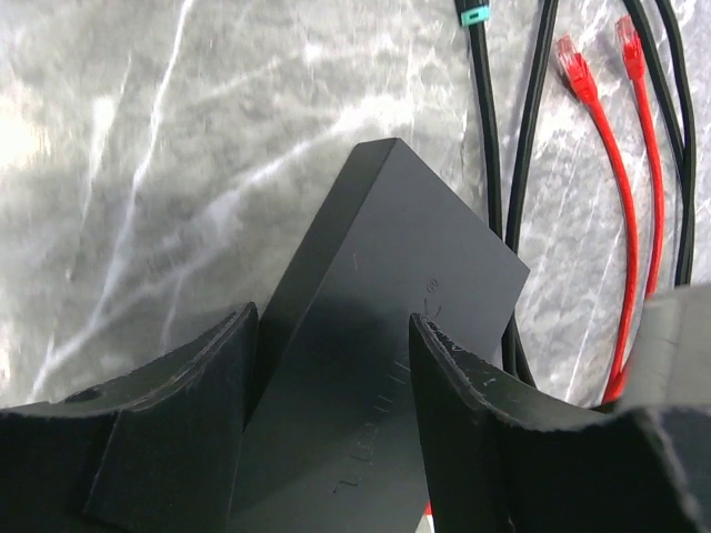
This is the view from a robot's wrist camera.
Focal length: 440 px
1. Can you measure the spot at pixel (209, 54) to the spot at pixel (357, 452) in inches? Roughly is fine.
6
2. How far off is the spot at pixel (263, 88) from whoever took this picture in inches? Roughly is fine.
6
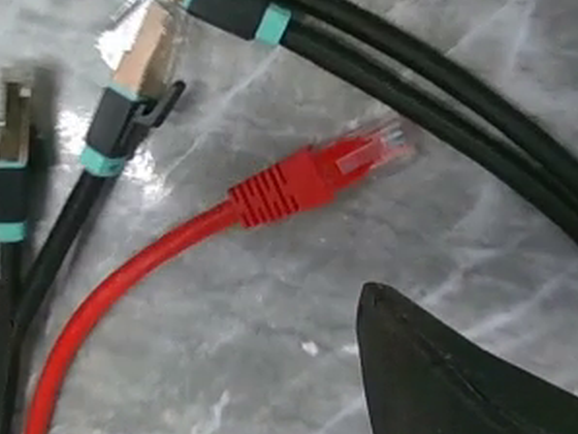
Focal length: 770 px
3. Can you measure the spot at pixel (545, 12) to the spot at pixel (37, 252) in inches? Roughly is fine.
5
4. How far off is the spot at pixel (377, 175) from whoever took this picture in inches? Roughly is fine.
7
